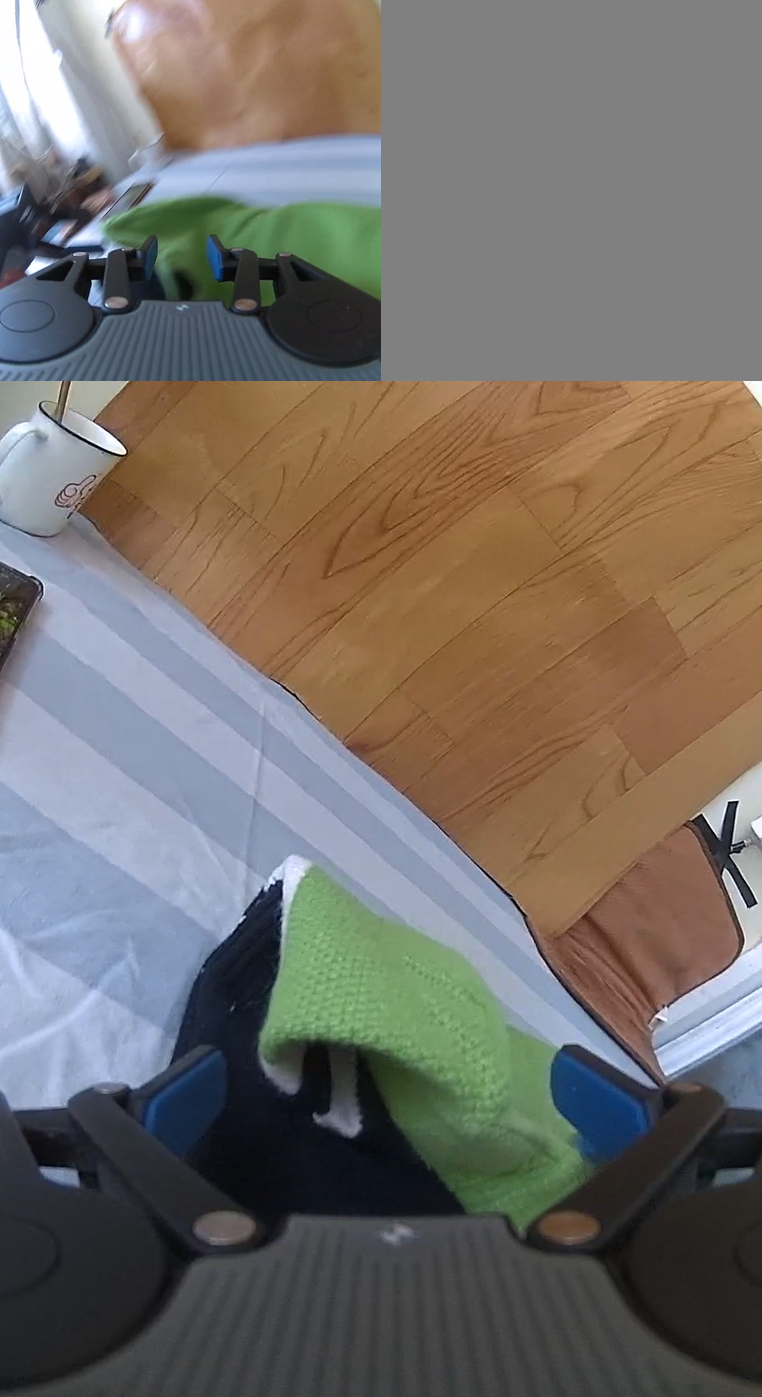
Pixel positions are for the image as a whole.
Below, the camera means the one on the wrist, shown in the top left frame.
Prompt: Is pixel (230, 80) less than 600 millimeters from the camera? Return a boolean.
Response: True

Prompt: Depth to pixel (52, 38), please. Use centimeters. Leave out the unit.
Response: 69.6

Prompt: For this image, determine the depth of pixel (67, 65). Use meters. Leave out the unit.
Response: 0.752

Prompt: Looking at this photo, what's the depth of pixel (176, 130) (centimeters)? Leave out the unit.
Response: 64.7

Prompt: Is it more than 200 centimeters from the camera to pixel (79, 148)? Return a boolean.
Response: False

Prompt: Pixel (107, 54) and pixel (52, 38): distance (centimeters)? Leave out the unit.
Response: 35.4

